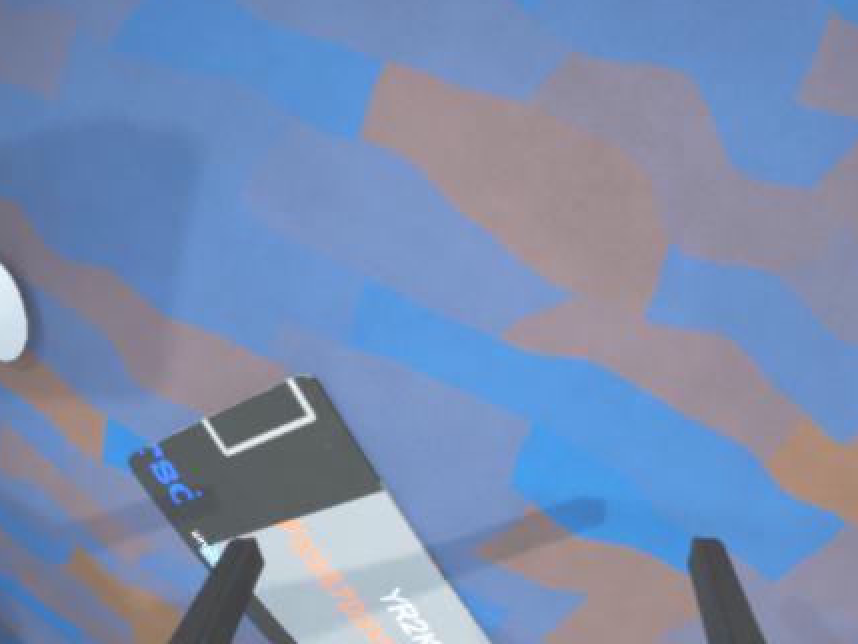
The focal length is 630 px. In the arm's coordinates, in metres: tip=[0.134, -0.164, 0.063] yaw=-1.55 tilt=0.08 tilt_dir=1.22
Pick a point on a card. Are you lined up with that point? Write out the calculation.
Card: at (321, 551)
Where the gripper would land: (486, 477)
Error right in the image ≈ -0.034 m
Error up in the image ≈ -0.019 m
Image right, in the arm's axes = (cos(yaw), sin(yaw)) = (cos(-1.55), sin(-1.55)) = (0.021, -1.000)
Image up, in the arm's axes = (-sin(yaw), cos(yaw)) = (1.000, 0.021)
Move = error right * image right + error up * image up = -0.034 * (0.021, -1.000) + (-0.019) * (1.000, 0.021) = (-0.020, 0.034) m
Target = tip + move = (0.134, -0.164) + (-0.020, 0.034) = (0.114, -0.130) m
Distance to move = sqrt((-0.020)^2 + 0.034^2) = 0.039 m
Lined up (within 0.02 m)? 0.039 >= 0.02, so no
